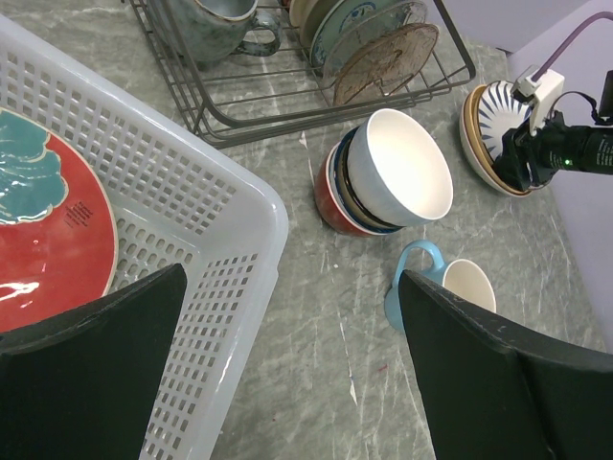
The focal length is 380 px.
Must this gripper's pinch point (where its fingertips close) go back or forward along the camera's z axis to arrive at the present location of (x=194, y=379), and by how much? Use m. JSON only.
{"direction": "forward", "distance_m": 0.105}

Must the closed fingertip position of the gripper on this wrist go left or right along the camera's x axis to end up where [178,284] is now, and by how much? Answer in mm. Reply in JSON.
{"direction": "left", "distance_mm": 43}

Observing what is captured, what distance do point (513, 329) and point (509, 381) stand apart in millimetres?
23

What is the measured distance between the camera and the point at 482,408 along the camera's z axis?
78mm

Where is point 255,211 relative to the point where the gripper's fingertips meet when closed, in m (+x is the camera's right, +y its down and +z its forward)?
(-0.034, -0.035, 0.152)

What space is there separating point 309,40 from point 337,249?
25.7 cm

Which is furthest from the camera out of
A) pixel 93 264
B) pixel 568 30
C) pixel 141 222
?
pixel 568 30

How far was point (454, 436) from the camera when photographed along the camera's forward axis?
3.67 inches

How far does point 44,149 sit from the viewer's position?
28.3cm

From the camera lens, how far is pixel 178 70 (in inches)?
16.00

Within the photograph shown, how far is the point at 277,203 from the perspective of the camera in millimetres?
297

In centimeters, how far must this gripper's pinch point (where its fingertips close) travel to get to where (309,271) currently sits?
27.3

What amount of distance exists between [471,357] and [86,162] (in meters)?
0.307

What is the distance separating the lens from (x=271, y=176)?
431mm

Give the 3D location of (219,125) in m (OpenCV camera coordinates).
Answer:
(-0.094, -0.119, 0.414)

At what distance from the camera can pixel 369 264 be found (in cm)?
46.7

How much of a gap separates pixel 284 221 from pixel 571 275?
2.243 ft

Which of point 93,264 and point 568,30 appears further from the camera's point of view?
point 568,30

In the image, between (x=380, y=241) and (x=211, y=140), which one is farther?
(x=380, y=241)

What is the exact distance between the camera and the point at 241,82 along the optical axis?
0.446 metres

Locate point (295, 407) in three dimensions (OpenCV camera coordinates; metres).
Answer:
(-0.010, 0.173, 0.369)

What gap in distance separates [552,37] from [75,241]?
0.978 meters

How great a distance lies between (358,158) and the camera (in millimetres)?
341

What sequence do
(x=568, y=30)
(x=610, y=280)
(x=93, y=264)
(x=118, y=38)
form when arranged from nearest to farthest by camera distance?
1. (x=93, y=264)
2. (x=118, y=38)
3. (x=610, y=280)
4. (x=568, y=30)

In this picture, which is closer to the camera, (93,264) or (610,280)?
(93,264)

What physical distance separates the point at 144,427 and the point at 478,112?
64.1 centimetres

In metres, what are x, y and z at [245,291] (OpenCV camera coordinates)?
(-0.043, 0.043, 0.273)
